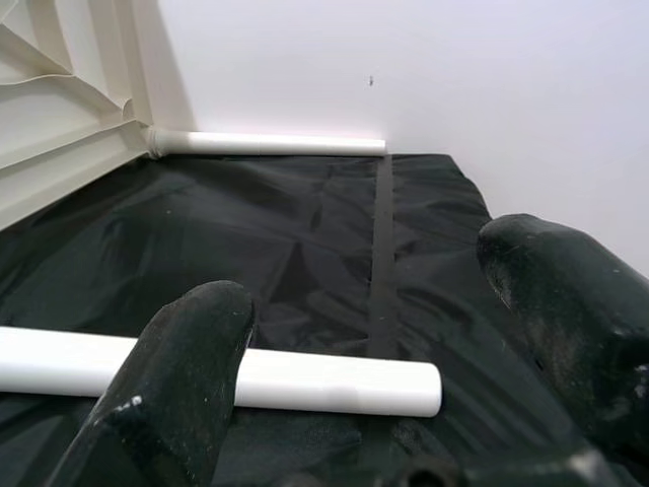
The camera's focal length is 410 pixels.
| the point at [414, 286] camera range (inches) | 12.2 |
| the point at [372, 350] camera range (inches) | 9.1 |
| the point at [397, 312] camera range (inches) | 10.8 |
| the point at [496, 412] camera range (inches) | 8.0 |
| the point at [348, 265] camera range (inches) | 12.9 |
| the point at [318, 443] camera range (inches) | 7.1 |
| spatial distance the point at [348, 265] to the point at [318, 443] (inches) | 6.4 |
| 3D dist the point at [414, 286] to the point at [397, 312] (inches) | 1.7 |
